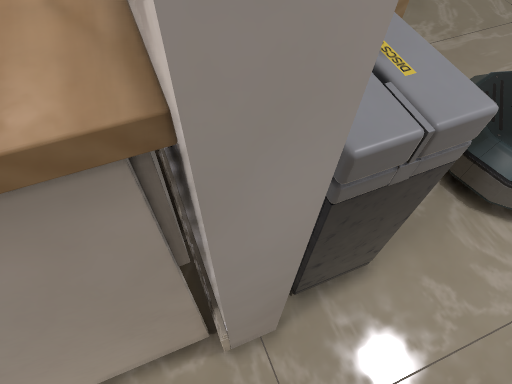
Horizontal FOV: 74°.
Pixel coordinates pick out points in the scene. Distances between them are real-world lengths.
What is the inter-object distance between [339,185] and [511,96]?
0.964 metres

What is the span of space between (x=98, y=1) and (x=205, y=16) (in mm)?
209

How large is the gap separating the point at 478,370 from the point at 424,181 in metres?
0.572

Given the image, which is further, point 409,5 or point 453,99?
point 409,5

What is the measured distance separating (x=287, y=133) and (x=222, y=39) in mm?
87

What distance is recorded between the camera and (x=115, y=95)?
22.8 centimetres

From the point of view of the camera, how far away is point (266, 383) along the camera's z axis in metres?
0.803

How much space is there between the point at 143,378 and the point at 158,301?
0.411 metres

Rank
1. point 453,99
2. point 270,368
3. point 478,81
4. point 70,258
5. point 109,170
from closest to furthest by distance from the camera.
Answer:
point 109,170 < point 70,258 < point 453,99 < point 270,368 < point 478,81

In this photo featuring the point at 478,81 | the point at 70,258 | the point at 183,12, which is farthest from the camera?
the point at 478,81

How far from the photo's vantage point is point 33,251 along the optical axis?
11.78 inches

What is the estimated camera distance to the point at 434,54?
0.525 meters

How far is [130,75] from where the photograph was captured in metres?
0.239

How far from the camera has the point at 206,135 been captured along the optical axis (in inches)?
7.72

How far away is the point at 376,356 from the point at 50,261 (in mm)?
792

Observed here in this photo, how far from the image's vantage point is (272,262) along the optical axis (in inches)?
16.80

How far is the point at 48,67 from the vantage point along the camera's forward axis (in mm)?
242

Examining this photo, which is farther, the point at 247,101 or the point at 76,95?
the point at 76,95

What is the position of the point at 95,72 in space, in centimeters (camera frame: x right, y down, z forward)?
(-11.3, -8.4, 24.0)

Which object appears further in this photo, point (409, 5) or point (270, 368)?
point (409, 5)

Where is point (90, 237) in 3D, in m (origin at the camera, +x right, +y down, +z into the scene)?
(-0.154, 0.042, 0.316)

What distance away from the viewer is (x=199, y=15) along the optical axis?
138mm

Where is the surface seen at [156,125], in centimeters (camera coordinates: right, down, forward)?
(-6.7, -4.5, 22.9)
